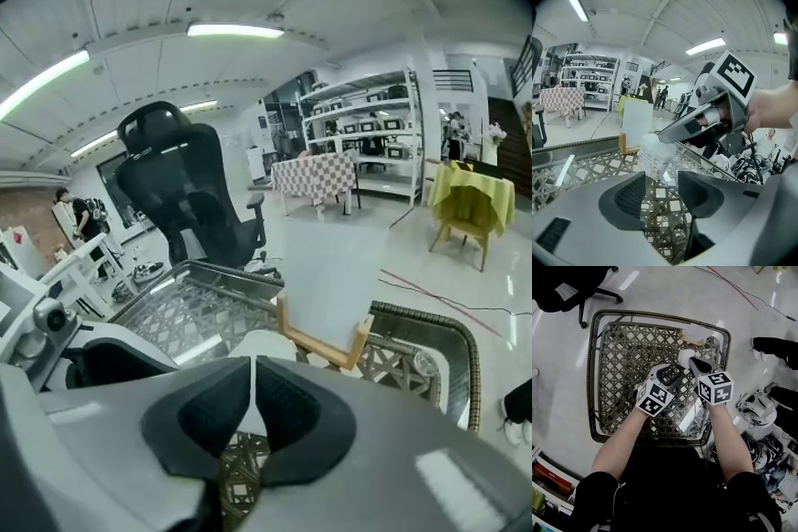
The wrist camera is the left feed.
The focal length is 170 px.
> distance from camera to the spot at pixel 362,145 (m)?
Its depth is about 3.103 m.
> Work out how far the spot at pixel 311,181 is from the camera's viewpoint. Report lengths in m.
The camera is 1.644 m from the spot at pixel 311,181.
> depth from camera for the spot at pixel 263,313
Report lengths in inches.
It's roughly 10.7 in from the lens.
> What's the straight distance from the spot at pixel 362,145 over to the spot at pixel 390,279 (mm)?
They're about 3660 mm apart.
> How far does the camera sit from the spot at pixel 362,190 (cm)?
Somewhere near 280.5 cm.
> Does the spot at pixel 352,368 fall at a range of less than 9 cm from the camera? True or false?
false
